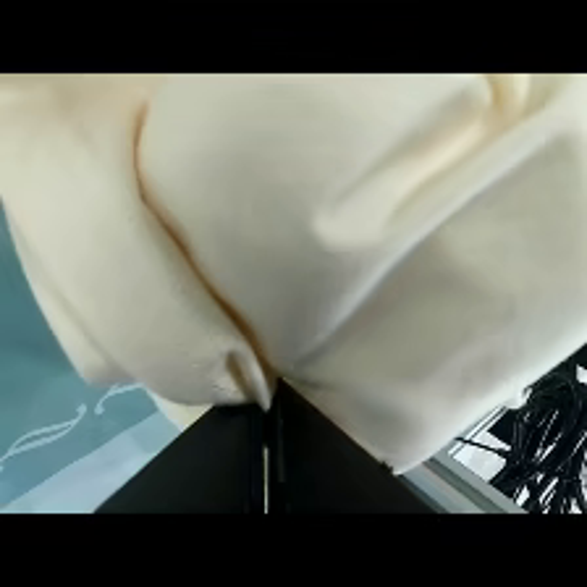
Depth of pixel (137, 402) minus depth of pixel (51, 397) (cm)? about 2.9cm
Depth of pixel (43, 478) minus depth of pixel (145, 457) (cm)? about -3.2cm
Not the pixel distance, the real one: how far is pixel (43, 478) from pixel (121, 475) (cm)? about 3.5cm
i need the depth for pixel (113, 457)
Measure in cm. about 23.0cm
